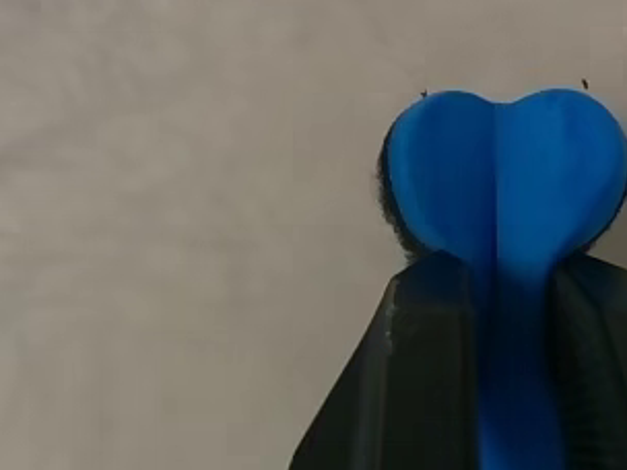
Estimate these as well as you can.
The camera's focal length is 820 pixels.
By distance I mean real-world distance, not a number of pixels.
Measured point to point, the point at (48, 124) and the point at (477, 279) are 9 centimeters apart.
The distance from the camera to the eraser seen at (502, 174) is 10 centimeters.
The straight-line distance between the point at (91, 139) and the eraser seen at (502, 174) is 8 centimeters.
